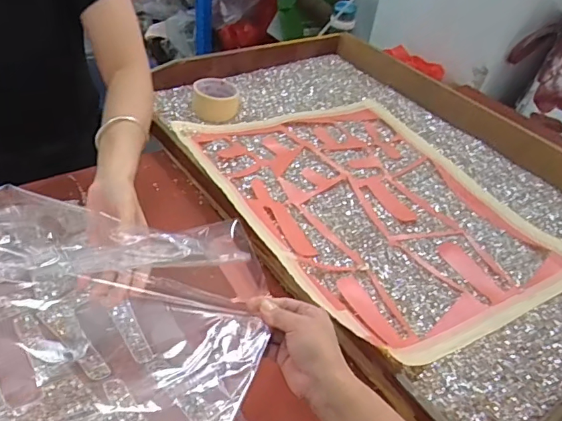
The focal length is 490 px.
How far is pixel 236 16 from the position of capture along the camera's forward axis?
2.300 metres

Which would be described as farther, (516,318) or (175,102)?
(175,102)

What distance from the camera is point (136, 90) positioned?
0.707m

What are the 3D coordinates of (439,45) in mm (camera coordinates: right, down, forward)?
(444, -461, 1359)

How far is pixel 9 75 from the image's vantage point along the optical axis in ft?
2.403

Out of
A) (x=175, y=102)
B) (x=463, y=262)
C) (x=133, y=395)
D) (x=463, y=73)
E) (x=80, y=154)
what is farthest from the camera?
(x=463, y=73)

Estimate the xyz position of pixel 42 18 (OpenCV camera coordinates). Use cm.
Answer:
(-34.9, -28.1, 70.8)

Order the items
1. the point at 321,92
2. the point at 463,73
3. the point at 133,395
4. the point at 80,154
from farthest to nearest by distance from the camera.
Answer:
the point at 463,73, the point at 321,92, the point at 80,154, the point at 133,395

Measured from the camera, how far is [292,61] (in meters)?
1.161

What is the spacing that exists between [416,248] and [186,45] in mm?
1705

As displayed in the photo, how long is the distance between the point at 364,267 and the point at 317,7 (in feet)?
3.911

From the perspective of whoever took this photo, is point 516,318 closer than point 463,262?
Yes

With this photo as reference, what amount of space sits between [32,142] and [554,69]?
1196mm

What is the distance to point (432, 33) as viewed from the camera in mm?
1367

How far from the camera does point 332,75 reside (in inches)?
47.18

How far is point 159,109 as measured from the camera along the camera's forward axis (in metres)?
0.982

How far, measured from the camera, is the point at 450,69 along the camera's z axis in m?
1.344

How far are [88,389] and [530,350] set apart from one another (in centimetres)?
52.8

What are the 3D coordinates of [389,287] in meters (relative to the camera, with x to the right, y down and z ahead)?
(0.152, 0.108, 0.681)

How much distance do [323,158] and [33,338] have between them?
1.846ft

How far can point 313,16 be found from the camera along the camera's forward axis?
1.642 metres

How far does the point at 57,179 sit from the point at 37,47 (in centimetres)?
20.3

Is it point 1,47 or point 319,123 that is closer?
point 1,47
